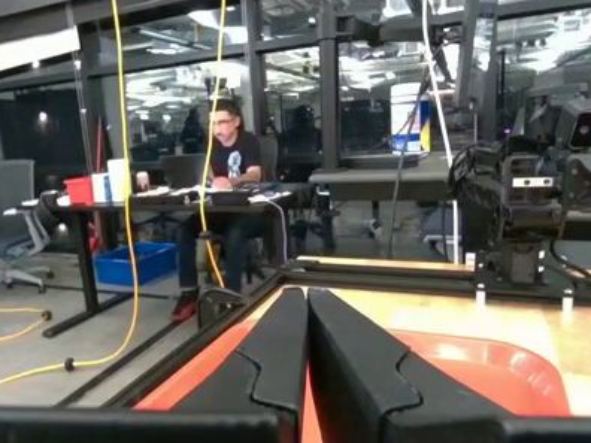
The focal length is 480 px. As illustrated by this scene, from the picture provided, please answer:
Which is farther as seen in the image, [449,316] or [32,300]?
[32,300]

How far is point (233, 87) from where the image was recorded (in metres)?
3.551

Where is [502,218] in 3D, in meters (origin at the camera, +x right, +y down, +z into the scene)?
(0.285, -0.004, 0.705)

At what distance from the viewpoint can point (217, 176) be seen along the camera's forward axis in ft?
8.622

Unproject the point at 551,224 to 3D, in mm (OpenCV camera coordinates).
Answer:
(341, 4, 686)

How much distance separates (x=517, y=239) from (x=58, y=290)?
329.1cm

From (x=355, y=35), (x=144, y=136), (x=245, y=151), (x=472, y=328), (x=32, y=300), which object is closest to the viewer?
(x=472, y=328)

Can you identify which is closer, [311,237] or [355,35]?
[355,35]

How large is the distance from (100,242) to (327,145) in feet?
8.962

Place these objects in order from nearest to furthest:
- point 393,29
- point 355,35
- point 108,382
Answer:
point 355,35 < point 393,29 < point 108,382

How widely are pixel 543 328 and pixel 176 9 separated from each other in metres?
3.417

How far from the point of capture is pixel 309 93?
349.5 cm

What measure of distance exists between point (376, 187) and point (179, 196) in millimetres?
1317

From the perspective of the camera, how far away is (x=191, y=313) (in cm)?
275.9

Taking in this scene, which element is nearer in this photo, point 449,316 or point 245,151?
point 449,316

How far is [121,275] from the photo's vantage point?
306.3cm

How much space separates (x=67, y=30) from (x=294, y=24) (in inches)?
67.98

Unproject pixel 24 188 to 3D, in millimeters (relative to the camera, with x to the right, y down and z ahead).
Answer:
(-1898, -231, 3200)

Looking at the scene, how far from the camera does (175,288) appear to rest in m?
3.076

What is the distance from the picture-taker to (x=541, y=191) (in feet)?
1.948

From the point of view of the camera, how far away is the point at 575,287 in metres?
0.705

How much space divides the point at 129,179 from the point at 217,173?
0.607 meters

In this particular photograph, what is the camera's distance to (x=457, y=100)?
102.7cm
